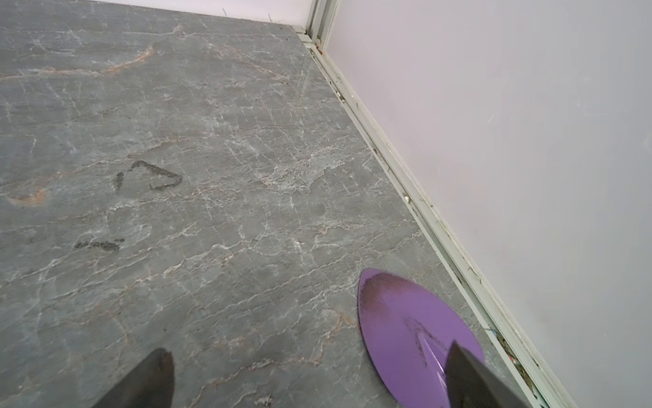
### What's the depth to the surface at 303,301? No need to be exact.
approx. 9 in

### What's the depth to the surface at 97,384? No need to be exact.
approx. 7 in

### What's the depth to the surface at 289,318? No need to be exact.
approx. 9 in

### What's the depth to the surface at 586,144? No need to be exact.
approx. 10 in

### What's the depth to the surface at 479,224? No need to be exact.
approx. 13 in

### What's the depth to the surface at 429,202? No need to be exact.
approx. 15 in

